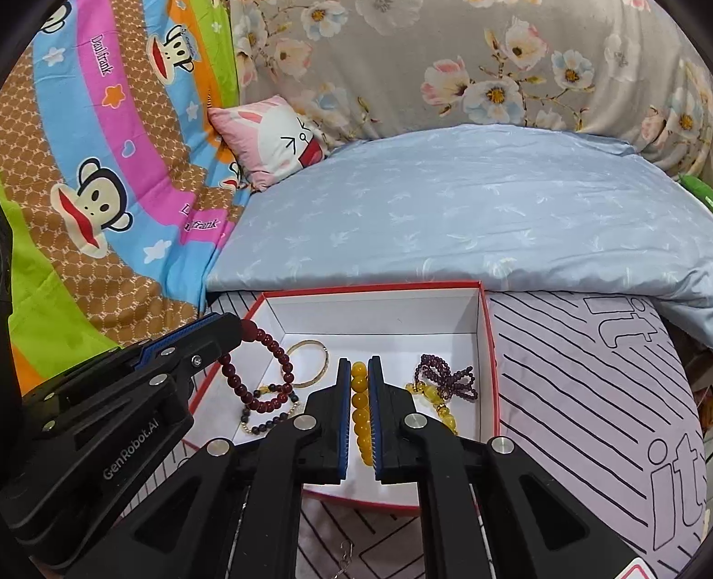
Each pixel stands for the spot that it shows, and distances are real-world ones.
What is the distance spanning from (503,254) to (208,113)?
918 mm

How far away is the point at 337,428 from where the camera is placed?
7.6 cm

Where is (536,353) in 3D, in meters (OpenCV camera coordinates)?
(0.168, 0.059, 0.219)

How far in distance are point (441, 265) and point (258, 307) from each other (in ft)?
0.677

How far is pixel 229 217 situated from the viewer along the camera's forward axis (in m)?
0.604

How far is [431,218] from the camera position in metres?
0.403

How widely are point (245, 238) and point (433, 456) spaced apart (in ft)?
1.781

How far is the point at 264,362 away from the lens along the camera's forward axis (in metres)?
0.292

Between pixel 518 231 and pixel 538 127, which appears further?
pixel 538 127

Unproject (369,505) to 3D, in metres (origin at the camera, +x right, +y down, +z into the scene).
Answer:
(0.006, 0.111, 0.113)

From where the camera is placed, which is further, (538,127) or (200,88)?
(538,127)

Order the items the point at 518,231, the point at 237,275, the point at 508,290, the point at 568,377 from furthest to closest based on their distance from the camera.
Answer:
1. the point at 237,275
2. the point at 518,231
3. the point at 508,290
4. the point at 568,377

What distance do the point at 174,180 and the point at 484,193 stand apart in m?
0.703

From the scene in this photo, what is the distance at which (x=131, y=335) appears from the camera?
0.359 metres

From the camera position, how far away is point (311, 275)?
36.0 cm

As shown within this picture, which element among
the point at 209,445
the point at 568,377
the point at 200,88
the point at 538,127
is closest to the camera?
the point at 209,445

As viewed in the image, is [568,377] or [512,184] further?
[512,184]

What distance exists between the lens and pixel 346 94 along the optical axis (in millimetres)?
843

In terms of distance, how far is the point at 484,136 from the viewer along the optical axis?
0.746m

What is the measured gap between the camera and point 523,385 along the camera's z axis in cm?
20.0

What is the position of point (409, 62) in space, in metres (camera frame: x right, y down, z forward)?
(0.172, -0.761, 0.697)

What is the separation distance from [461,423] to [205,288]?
0.439 metres

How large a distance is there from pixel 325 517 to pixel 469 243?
328mm
